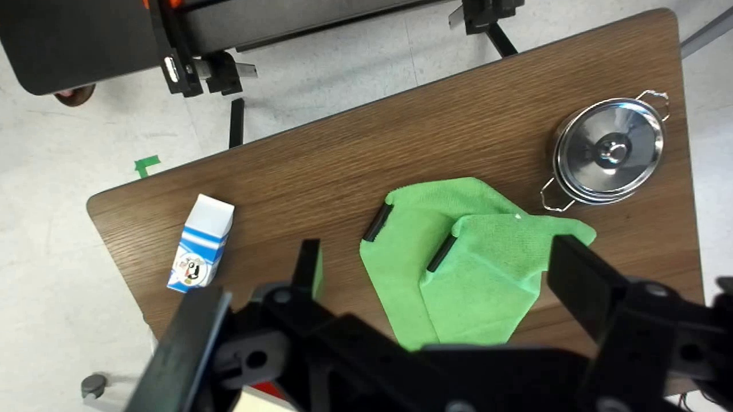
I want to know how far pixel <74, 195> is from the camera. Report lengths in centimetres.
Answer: about 123.0 centimetres
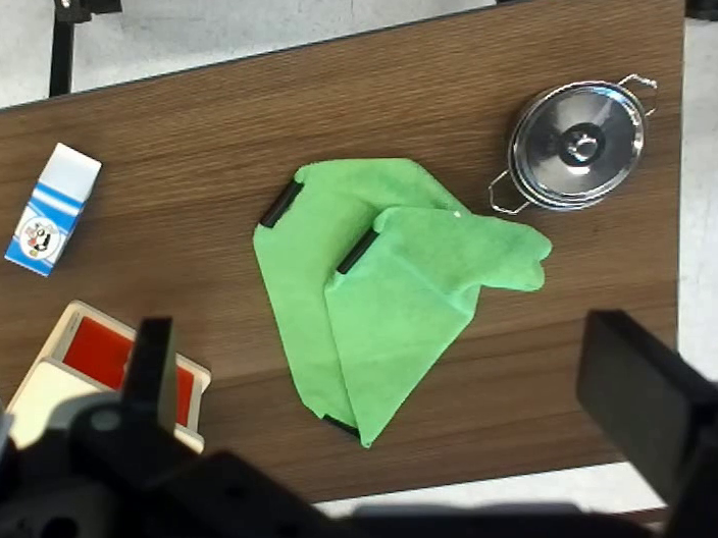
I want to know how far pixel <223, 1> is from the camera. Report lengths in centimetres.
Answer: about 119.8 centimetres
